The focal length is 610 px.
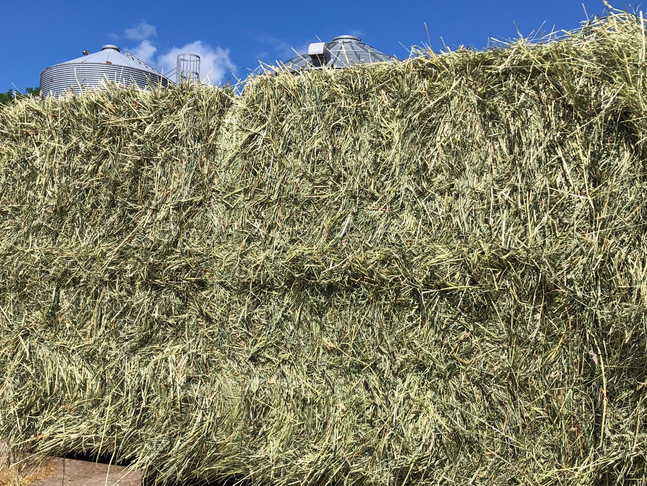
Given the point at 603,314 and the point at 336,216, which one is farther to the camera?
the point at 336,216

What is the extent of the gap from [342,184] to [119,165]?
105 cm

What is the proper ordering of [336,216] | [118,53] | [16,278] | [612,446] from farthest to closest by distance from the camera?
[118,53]
[16,278]
[336,216]
[612,446]

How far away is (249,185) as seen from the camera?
2.43m

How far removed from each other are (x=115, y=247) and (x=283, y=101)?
0.95 m

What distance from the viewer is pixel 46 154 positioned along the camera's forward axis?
2.78 metres

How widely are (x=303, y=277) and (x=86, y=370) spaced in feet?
3.52

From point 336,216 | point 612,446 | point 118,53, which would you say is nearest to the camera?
point 612,446

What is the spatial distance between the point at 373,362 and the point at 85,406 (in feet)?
4.24

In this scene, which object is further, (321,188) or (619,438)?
(321,188)

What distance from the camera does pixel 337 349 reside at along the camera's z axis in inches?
86.4

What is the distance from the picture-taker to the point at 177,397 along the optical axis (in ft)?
7.93

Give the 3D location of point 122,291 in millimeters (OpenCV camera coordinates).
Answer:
(-854, 205, 2557)

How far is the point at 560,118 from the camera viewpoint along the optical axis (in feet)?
6.69

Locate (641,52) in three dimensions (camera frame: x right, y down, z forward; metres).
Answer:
(0.99, -0.60, 1.96)

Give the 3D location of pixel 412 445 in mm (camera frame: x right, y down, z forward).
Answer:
(298, 679, 2050)

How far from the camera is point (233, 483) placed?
2.45 metres

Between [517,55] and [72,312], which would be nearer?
[517,55]

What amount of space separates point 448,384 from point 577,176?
796 millimetres

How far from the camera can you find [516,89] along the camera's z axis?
2097 millimetres

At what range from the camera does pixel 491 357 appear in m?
2.02

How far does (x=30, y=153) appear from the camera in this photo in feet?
9.28

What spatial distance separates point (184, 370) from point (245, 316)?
35cm
